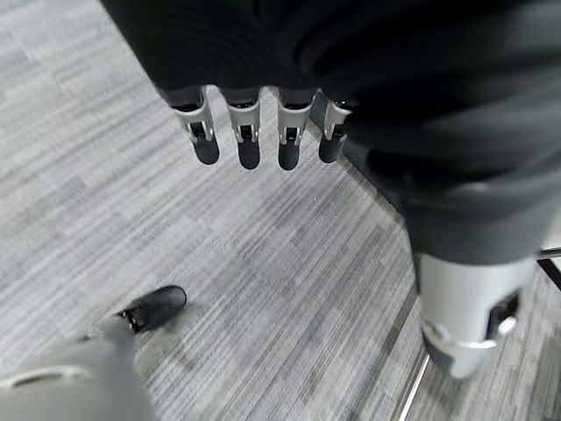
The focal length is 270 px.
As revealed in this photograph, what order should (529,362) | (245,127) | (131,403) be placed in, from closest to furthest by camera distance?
(245,127)
(131,403)
(529,362)

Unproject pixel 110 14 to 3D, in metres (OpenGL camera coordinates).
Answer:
(-0.040, 0.049, -0.063)

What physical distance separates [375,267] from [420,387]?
0.337m

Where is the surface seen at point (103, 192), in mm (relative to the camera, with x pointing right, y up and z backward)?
(-391, 71, -589)

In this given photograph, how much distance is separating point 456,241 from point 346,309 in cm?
70.0

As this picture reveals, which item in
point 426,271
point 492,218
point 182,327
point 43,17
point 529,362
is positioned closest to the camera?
point 492,218

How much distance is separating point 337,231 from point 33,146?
0.724 meters

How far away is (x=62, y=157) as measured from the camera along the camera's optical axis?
1.894 feet

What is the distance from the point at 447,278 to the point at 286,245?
24.85 inches

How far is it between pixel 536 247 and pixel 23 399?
28.1 centimetres

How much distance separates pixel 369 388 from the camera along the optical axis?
27.29 inches

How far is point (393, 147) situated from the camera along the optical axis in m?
0.066

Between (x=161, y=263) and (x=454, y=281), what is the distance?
60.6 centimetres

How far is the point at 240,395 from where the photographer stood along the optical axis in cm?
58.2

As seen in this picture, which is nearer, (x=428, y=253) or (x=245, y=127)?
(x=428, y=253)

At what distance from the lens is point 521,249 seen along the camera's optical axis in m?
0.068

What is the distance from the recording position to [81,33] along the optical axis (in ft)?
2.144

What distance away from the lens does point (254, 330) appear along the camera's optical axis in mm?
627

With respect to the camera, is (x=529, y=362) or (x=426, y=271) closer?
(x=426, y=271)

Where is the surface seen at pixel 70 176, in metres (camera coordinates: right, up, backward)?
(-0.451, 0.103, -0.574)

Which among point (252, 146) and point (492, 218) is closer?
point (492, 218)

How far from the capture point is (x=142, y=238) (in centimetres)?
59.3

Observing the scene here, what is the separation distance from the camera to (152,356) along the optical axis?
0.542 m
